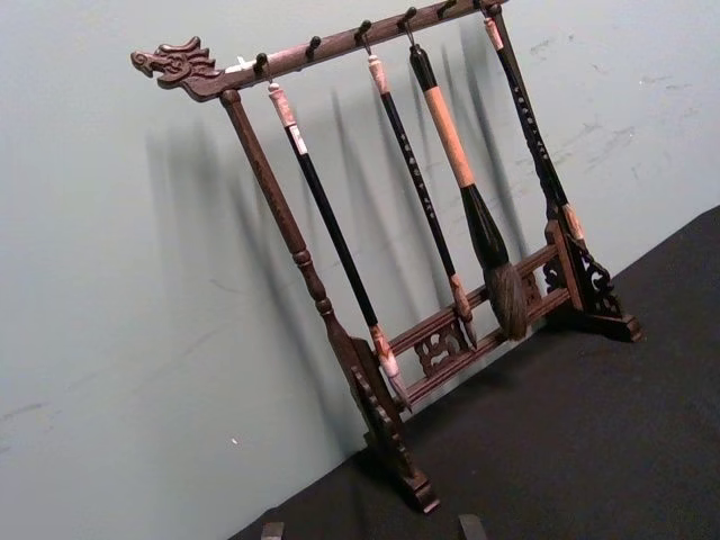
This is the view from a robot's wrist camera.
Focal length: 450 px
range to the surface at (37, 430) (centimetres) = 33.9
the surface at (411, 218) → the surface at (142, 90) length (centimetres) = 24.1
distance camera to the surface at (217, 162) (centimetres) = 35.2
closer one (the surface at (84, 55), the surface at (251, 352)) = surface at (84, 55)
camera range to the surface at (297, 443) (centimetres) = 40.8
